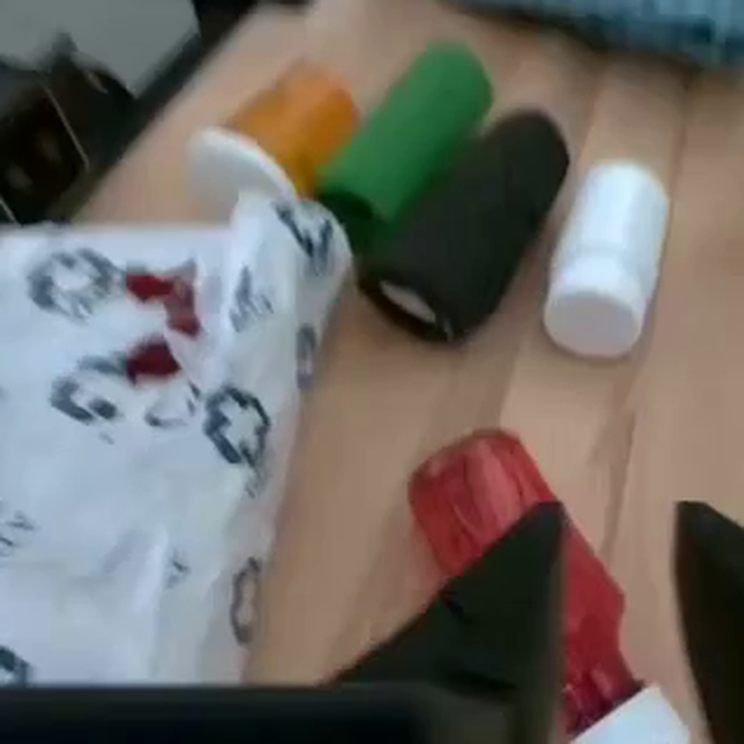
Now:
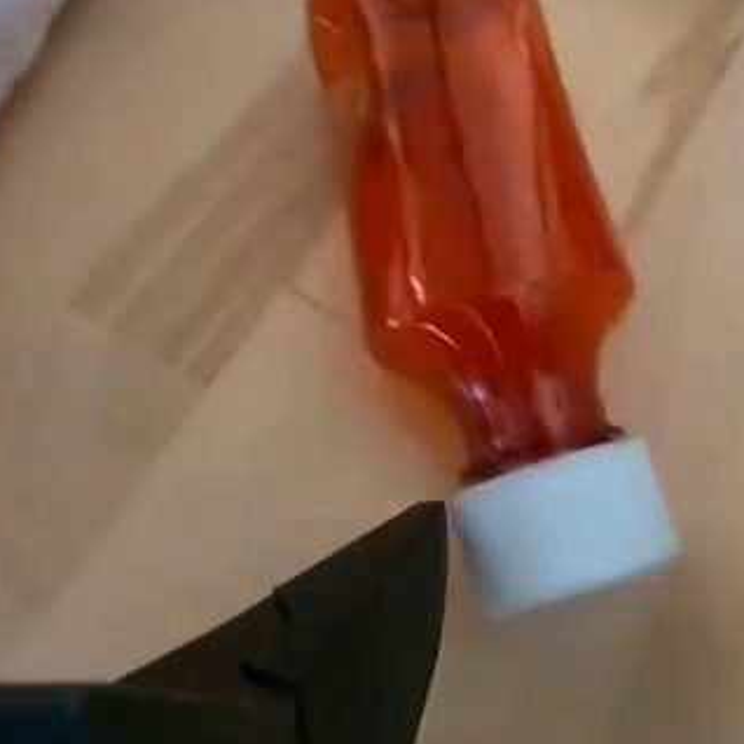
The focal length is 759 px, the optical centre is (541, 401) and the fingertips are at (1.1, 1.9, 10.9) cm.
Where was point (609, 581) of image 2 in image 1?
out of view
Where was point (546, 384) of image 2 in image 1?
[603, 672]
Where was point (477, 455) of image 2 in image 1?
[574, 717]
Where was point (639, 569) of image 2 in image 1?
out of view
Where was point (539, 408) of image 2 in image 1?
[596, 685]
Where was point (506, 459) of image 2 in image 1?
[589, 716]
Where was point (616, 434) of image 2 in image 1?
[641, 684]
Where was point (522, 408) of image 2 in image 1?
[589, 688]
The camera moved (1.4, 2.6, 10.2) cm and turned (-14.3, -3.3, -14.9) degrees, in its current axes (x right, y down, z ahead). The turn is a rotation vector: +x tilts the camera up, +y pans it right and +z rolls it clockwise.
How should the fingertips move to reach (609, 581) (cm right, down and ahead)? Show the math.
Match in image 1: out of view, so can't triangulate
Depth: about 9.9 cm
Right of the camera = (x - centre x) * depth / focal length = (609 - 541) * 9.9 / 759 = 0.9 cm
Down from the camera = (y - centre y) * depth / focal length = (581 - 401) * 9.9 / 759 = 2.3 cm
Offset = (right, down, depth) - fingertips = (0.9, 2.3, 9.9) - (1.1, 1.9, 10.9) = (-0.2, 0.4, -1.0) cm
Would closing now pinch that exact spot? yes
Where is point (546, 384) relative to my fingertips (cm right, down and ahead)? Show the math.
Match in image 1: (603, 672)
Lens distortion: small
With the camera's turn undone = (603, 672) rotated by (14.3, 3.3, 14.9) degrees = (598, 486)
Disparity in y = 486 - 384 = 102 px
Pixels from centre = 486 - 401 = 85 px
Depth = (focal length * move down - pixels from centre * move ahead) / disparity = (759 * 2.6 - 85 * 10.2) / 102 = (1973.4 - 867) / 102 = 1106.4 / 102 = 10.8 cm
Right of the camera = (x - centre x) * depth / focal length = (546 - 541) * 10.8 / 759 = 0.1 cm
Down from the camera = (y - centre y) * depth / focal length = (384 - 401) * 10.8 / 759 = -0.2 cm
Offset = (right, down, depth) - fingertips = (0.1, -0.2, 10.8) - (1.1, 1.9, 10.9) = (-1.0, -2.1, -0.1) cm
Would closing now pinch that exact spot? no
